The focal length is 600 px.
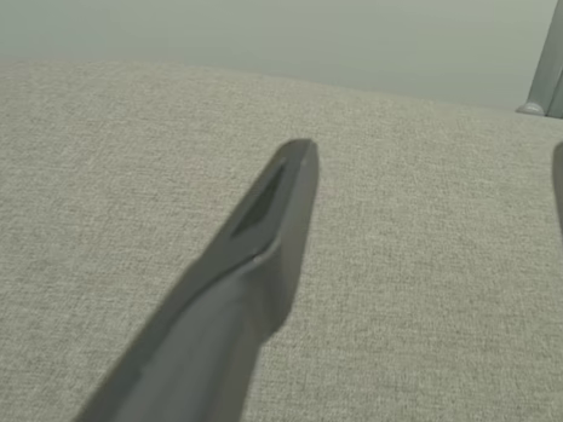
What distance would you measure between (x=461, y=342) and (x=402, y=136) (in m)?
0.170

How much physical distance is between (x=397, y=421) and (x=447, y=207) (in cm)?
13.2

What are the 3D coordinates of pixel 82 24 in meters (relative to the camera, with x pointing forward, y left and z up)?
(0.776, 0.241, 0.234)

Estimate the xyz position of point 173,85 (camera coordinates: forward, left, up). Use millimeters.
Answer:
(430, 73, 89)

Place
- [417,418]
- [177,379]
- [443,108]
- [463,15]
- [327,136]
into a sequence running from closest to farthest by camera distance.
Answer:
[177,379], [417,418], [327,136], [443,108], [463,15]

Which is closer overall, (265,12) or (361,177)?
(361,177)

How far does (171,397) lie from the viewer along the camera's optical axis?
0.069 meters

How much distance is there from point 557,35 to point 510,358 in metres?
0.560

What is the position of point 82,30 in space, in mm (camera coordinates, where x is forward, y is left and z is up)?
(783, 243, 228)

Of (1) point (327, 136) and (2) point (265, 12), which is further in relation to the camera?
(2) point (265, 12)

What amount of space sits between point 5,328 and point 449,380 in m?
0.173

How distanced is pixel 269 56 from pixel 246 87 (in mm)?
339

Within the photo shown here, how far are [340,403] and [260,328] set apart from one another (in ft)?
0.528

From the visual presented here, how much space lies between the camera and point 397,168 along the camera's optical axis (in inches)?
13.75

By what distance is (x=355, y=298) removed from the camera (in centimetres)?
27.1

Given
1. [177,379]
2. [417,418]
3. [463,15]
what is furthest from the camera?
[463,15]

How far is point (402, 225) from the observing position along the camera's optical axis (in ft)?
1.012

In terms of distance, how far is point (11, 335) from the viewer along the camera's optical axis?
10.17 inches

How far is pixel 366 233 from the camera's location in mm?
302

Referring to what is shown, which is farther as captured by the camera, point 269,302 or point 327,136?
point 327,136

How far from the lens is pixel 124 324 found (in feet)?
0.858

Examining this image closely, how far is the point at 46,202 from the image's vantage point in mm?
321

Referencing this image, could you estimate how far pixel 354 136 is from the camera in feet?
1.245
